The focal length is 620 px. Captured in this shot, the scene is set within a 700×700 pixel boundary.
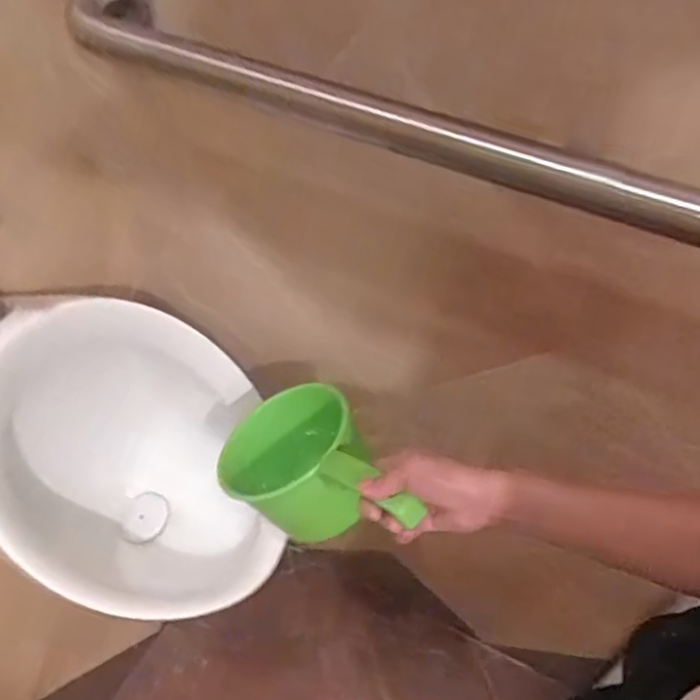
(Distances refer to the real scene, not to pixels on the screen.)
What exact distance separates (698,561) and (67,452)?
0.710 m

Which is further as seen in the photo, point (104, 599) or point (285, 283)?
point (285, 283)

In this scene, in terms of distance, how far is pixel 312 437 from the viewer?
0.689m

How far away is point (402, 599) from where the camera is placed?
1232 millimetres

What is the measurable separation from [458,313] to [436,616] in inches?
32.40

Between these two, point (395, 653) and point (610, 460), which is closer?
point (610, 460)

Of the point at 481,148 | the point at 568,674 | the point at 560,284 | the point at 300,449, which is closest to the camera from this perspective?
the point at 481,148

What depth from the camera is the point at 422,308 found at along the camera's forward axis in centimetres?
64.6

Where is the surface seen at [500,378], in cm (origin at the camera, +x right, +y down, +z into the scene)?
(15.9, 3.0, 64.6)

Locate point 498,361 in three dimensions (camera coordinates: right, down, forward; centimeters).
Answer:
(15.4, 1.3, 63.5)

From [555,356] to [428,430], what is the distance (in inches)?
8.08

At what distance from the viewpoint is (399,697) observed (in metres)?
1.127

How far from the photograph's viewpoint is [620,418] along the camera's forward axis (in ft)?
1.934

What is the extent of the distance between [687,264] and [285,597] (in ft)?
3.425

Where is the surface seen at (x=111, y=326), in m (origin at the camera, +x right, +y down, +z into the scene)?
(-0.257, -0.022, 0.715)

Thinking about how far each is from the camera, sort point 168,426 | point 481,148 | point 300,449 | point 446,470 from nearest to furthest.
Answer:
1. point 481,148
2. point 446,470
3. point 300,449
4. point 168,426

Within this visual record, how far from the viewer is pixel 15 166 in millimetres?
754

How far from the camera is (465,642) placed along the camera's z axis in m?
1.168

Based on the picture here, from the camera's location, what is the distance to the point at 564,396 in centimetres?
61.5

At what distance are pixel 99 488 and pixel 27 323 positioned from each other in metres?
0.285

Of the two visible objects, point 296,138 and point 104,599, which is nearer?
point 296,138

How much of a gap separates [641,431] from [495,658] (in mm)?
765

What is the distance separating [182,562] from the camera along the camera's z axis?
83.4 centimetres
